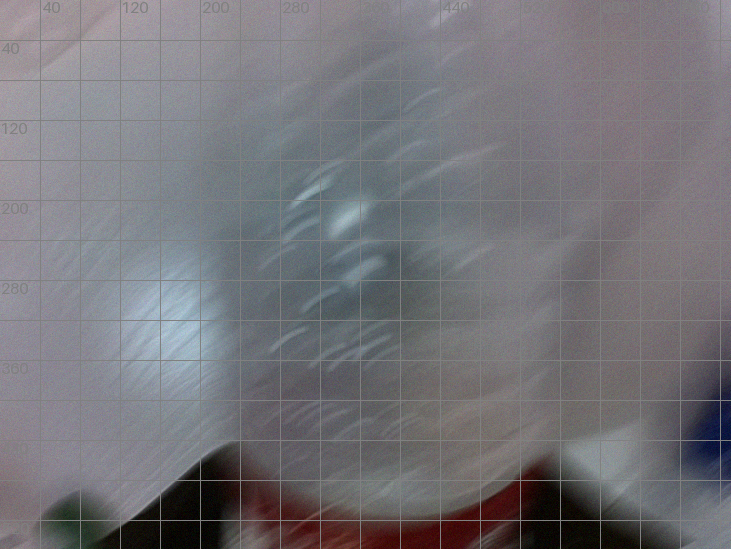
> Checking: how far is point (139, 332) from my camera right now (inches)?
Estimated at 3.9 in.
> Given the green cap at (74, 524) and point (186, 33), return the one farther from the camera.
I'd go with the green cap at (74, 524).
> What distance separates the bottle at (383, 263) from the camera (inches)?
Somewhere near 3.8 in.
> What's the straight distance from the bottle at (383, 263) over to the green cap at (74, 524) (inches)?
My estimate is 6.5 in.
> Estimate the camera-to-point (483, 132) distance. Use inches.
Approximately 3.7 in.
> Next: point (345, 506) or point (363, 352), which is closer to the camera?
Closer: point (345, 506)
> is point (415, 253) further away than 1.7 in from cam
yes
